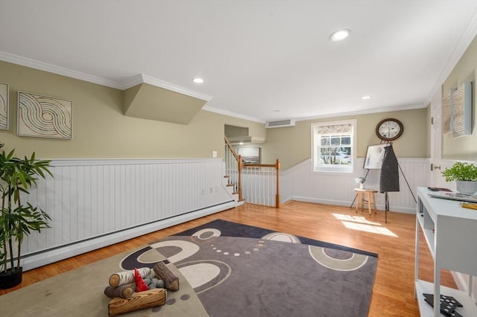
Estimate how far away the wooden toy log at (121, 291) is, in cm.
174.8
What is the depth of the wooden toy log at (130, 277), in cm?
181.7
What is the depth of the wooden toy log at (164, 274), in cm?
191.6
